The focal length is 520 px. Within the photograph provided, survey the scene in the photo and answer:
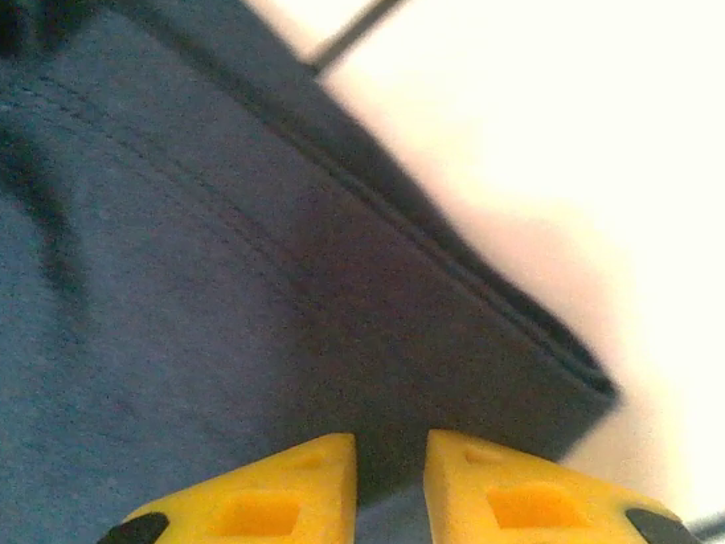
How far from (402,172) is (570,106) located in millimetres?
28

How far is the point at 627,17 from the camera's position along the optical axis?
0.239 feet

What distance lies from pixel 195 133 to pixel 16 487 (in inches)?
3.89

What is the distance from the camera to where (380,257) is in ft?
0.291

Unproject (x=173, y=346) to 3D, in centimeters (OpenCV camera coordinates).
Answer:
(-3.8, 1.5, 10.7)

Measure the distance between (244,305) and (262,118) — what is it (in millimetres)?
34

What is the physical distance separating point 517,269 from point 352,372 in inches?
1.34

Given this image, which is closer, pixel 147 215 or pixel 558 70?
pixel 558 70

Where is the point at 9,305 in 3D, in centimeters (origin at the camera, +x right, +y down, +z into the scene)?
(-7.8, 0.7, 11.8)

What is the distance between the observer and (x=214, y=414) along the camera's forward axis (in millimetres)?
106

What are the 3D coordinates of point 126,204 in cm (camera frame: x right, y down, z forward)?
(-4.7, -1.3, 10.4)

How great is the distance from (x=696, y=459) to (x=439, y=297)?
0.047 meters

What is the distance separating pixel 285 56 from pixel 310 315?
46 mm

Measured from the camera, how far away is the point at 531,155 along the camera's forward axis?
8.0cm

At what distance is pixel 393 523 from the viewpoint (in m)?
0.099

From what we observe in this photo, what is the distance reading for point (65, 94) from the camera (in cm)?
10.4

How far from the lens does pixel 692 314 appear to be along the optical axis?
0.076 metres

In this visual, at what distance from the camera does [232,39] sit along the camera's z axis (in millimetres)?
92

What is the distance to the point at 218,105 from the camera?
0.311ft

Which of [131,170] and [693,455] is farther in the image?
[131,170]

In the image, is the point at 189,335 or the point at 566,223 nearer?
the point at 566,223
